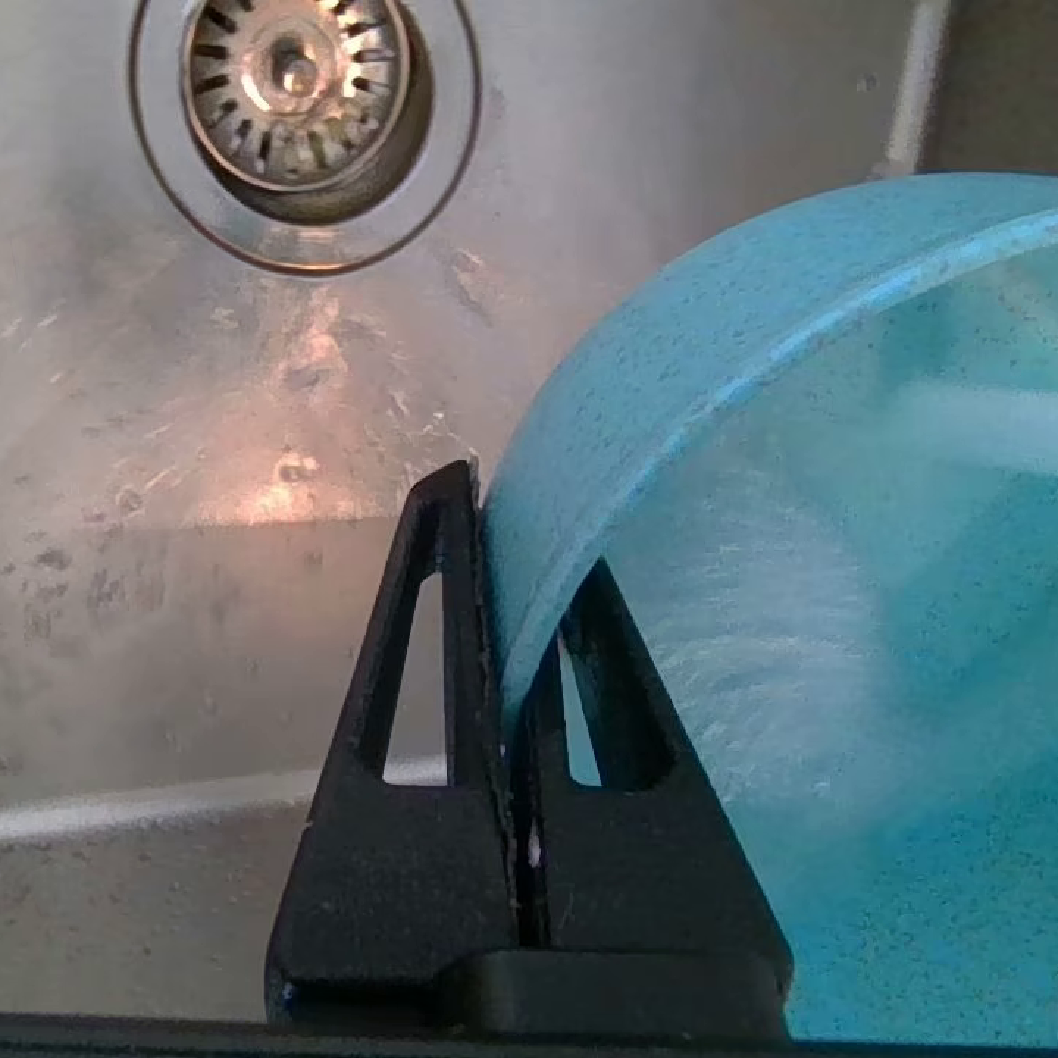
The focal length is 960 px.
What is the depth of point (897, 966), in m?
0.168
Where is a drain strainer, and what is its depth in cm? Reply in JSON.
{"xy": [299, 60], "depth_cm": 31.0}
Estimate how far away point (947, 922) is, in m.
0.170
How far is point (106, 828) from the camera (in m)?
0.367
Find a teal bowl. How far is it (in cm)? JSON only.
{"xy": [997, 637], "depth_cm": 17.7}
